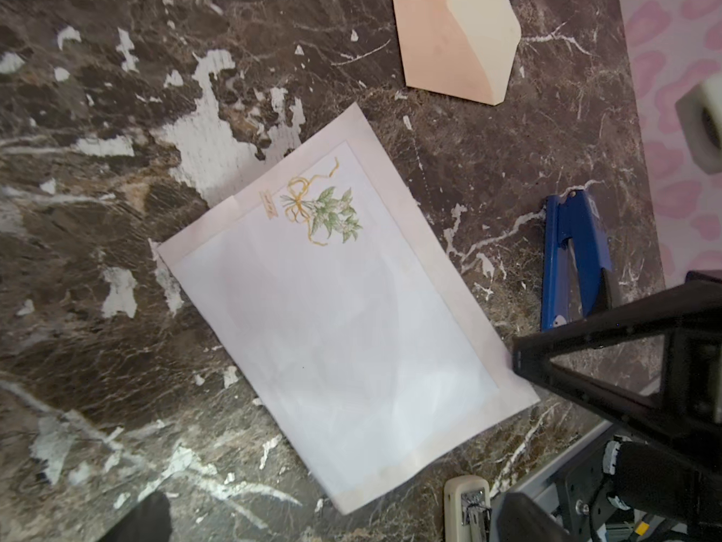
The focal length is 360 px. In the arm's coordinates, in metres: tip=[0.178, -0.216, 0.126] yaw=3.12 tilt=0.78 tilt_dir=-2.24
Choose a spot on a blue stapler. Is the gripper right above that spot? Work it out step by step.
Blue stapler: at (574, 231)
Spot straight below the gripper: (216, 435)
Gap right in the image ≈ 0.331 m
Gap up in the image ≈ 0.150 m
Image right, in the arm's axes = (cos(yaw), sin(yaw)) = (cos(3.12), sin(3.12)) = (-1.000, 0.022)
Image up, in the arm's axes = (-sin(yaw), cos(yaw)) = (-0.022, -1.000)
Move = gap right · image right + gap up · image up = 0.331 · (-1.000, 0.022) + 0.150 · (-0.022, -1.000) = (-0.334, -0.143) m
Goal = tip + move = (0.178, -0.216) + (-0.334, -0.143) = (-0.156, -0.359) m
Length of the move = √((-0.334)² + (-0.143)²) = 0.363 m
Lined up (within 0.02 m)? 0.363 ≥ 0.02, so no
